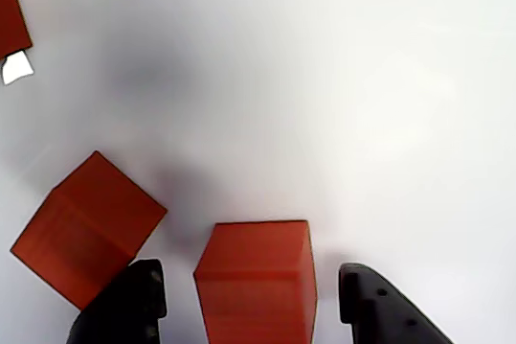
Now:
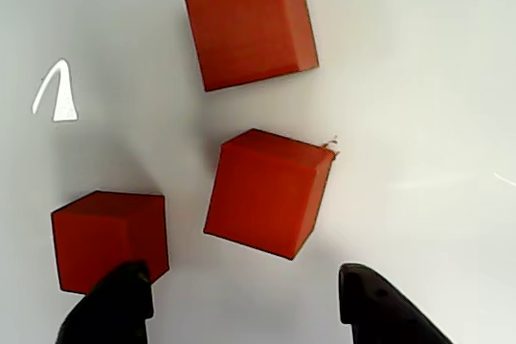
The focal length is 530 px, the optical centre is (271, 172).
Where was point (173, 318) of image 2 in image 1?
[77, 93]
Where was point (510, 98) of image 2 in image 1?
out of view
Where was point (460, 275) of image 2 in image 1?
out of view
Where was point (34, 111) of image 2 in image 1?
out of view
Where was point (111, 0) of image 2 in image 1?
out of view
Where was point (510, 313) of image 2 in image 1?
out of view
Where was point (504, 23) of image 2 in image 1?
out of view
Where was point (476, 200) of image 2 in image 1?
out of view
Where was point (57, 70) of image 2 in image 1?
out of view
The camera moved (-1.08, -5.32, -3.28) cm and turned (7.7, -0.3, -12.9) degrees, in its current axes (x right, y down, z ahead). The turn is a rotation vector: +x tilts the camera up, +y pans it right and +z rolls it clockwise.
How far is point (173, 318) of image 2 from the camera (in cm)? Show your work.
Same point in image 1: (77, 93)
Lens distortion: too large to triangulate
Depth by eye ≈ 14.2 cm
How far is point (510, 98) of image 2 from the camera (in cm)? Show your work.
Same point in image 1: out of view, so can't triangulate
Depth by eye ≈ 10.7 cm
